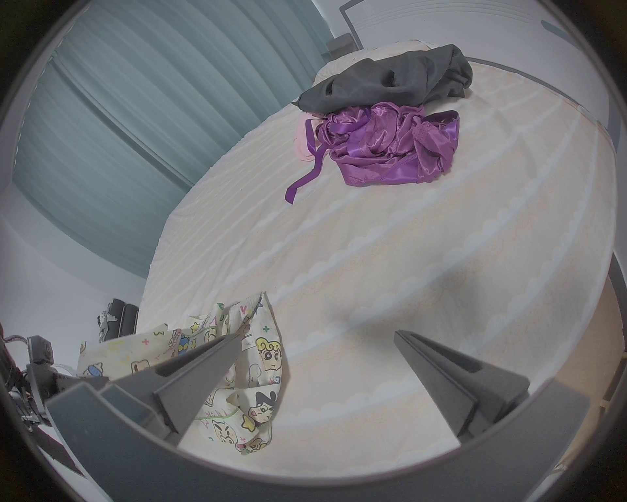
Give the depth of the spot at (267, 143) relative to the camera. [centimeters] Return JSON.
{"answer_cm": 57.6}

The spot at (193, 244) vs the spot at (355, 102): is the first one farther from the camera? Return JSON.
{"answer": true}

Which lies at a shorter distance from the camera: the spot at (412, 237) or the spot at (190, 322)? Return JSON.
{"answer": "spot at (412, 237)"}

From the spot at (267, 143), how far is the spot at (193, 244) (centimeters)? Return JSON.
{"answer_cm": 46.0}

